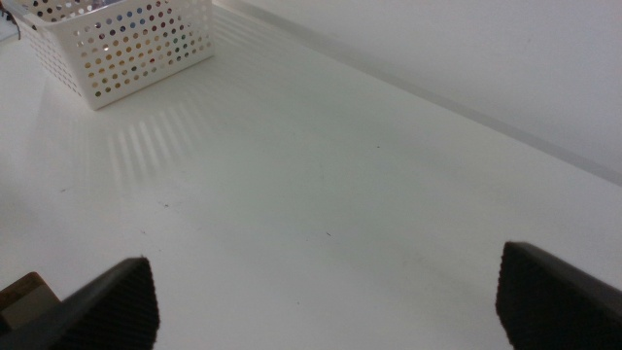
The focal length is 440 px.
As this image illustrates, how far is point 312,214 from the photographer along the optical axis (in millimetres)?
526

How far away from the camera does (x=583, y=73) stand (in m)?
0.57

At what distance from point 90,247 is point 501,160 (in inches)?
20.78

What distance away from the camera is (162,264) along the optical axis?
0.47 meters

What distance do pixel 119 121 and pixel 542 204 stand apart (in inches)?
23.06

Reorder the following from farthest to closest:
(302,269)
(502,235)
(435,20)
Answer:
1. (435,20)
2. (502,235)
3. (302,269)

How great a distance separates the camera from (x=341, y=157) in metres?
0.60

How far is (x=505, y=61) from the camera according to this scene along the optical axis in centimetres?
63.1

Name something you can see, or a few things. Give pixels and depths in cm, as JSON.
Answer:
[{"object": "white perforated basket", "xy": [116, 49], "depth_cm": 63.1}]

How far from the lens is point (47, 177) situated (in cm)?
56.1

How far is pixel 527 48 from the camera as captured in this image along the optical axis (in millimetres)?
601

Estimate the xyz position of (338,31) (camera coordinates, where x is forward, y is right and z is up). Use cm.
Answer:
(81.1, 6.4, 26.8)

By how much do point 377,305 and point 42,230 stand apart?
38.2cm

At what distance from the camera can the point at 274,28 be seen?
84.9 cm

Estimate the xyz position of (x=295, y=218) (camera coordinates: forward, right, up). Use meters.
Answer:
(0.522, -0.010, -0.049)

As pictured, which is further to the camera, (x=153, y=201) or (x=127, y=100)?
(x=127, y=100)

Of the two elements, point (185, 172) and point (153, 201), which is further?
point (185, 172)

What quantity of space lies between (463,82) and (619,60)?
0.685 feet
